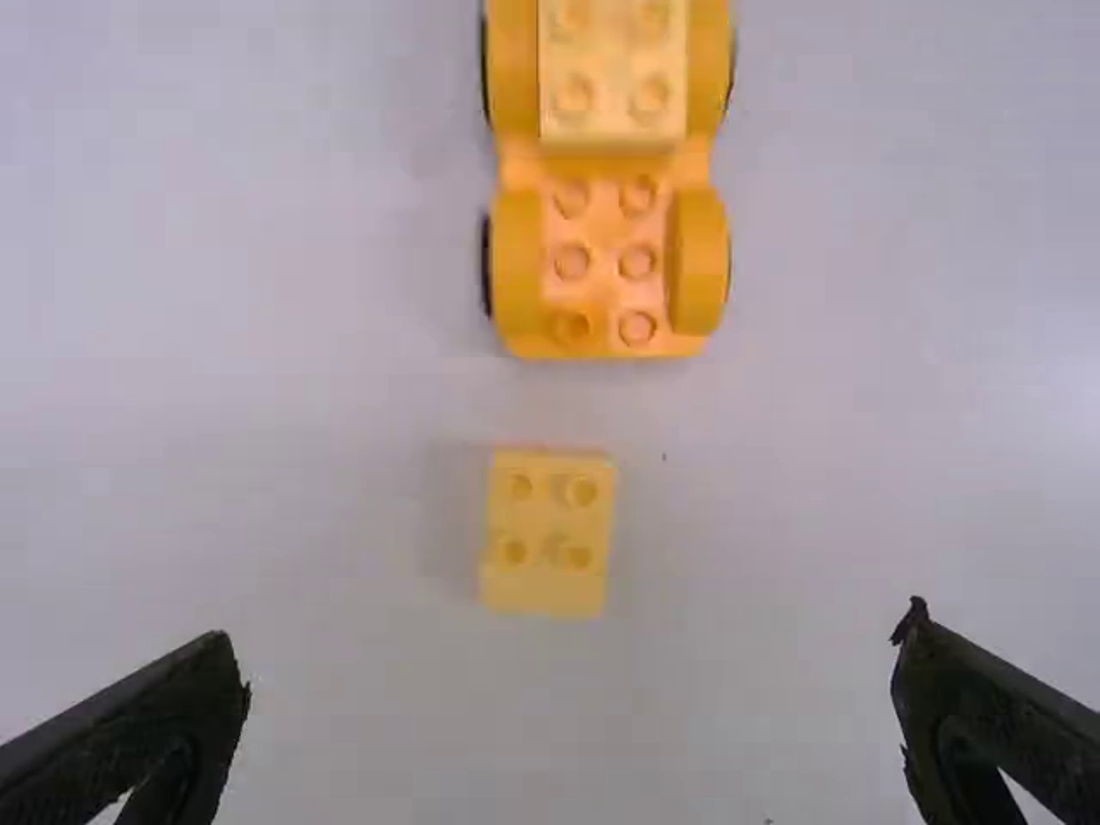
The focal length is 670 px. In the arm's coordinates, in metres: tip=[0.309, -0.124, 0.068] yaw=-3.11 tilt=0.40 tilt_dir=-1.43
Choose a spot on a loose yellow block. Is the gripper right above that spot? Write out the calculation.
Loose yellow block: pixel (547, 538)
Where the gripper would land: (583, 530)
Error right in the image ≈ -0.009 m
Error up in the image ≈ -0.002 m
Image right, in the arm's axes = (cos(yaw), sin(yaw)) = (cos(-3.11), sin(-3.11)) = (-1.000, -0.032)
Image up, in the arm's axes = (-sin(yaw), cos(yaw)) = (0.032, -1.000)
Move = error right · image right + error up · image up = -0.009 · (-1.000, -0.032) + (-0.002) · (0.032, -1.000) = (0.009, 0.002) m
Goal = tip + move = (0.309, -0.124) + (0.009, 0.002) = (0.318, -0.122) m
Distance to move = √(0.009² + 0.002²) = 0.009 m
Lined up (within 0.02 m)? 0.009 < 0.02, so yes
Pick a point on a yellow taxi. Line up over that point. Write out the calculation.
Yellow taxi: pixel (605, 277)
Where the gripper would land: (583, 530)
Error right in the image ≈ 0.007 m
Error up in the image ≈ 0.066 m
Image right, in the arm's axes = (cos(yaw), sin(yaw)) = (cos(-3.11), sin(-3.11)) = (-1.000, -0.032)
Image up, in the arm's axes = (-sin(yaw), cos(yaw)) = (0.032, -1.000)
Move = error right · image right + error up · image up = 0.007 · (-1.000, -0.032) + 0.066 · (0.032, -1.000) = (-0.005, -0.066) m
Goal = tip + move = (0.309, -0.124) + (-0.005, -0.066) = (0.304, -0.190) m
Distance to move = √((-0.005)² + (-0.066)²) = 0.066 m
Lined up already (within 0.02 m)? 0.066 ≥ 0.02, so no
